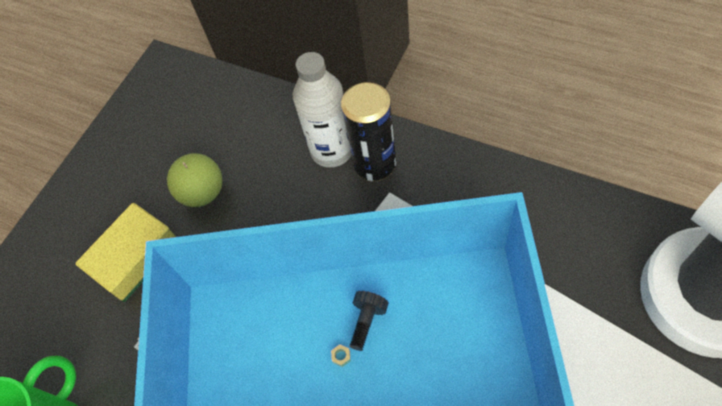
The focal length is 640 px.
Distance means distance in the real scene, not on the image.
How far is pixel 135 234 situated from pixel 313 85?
0.898ft

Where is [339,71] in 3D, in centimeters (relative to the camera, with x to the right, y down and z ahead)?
(-6.2, -38.3, 186.8)

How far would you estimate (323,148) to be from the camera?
77.3 centimetres

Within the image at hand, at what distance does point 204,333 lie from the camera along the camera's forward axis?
721mm

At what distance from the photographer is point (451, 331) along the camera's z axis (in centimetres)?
69.5

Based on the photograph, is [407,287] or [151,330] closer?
[151,330]

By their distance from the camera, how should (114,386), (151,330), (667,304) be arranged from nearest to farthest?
(151,330)
(667,304)
(114,386)

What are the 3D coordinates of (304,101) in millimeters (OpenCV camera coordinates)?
(-62, -111, 705)

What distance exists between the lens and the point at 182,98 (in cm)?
88.7

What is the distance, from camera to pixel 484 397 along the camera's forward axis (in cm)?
66.0

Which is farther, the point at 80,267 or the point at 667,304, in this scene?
the point at 80,267

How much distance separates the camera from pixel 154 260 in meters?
0.646

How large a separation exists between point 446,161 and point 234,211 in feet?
0.886

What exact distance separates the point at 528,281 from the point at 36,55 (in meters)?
2.167

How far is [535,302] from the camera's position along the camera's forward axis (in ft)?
1.984

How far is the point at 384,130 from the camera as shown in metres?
0.707

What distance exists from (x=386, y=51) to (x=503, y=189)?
1.229 meters
